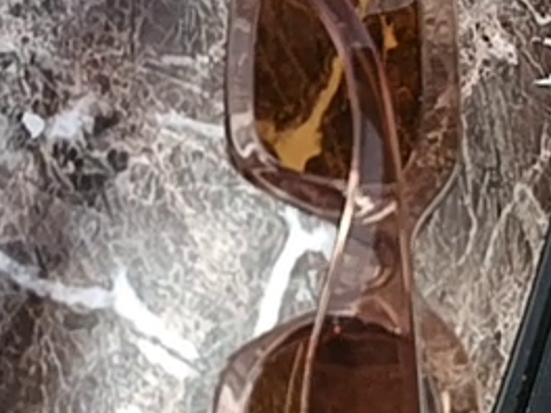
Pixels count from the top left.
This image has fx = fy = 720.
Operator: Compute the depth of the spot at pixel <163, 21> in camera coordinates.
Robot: 7.3 inches
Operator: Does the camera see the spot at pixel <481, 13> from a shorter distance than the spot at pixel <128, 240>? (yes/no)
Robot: No
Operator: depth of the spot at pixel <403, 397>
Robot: 3.8 inches
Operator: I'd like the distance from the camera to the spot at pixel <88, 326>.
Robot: 6.4 inches
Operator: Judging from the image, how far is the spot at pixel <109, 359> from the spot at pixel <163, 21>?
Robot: 3.5 inches
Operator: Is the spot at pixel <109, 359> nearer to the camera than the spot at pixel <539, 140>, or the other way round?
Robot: The spot at pixel <109, 359>
